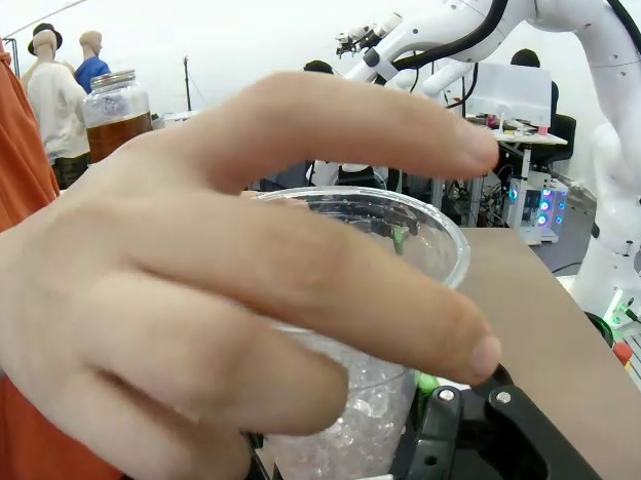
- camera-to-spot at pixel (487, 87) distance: 2.1 m
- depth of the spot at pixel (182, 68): 3.4 m
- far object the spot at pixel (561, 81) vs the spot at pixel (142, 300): The spot at pixel (561, 81)
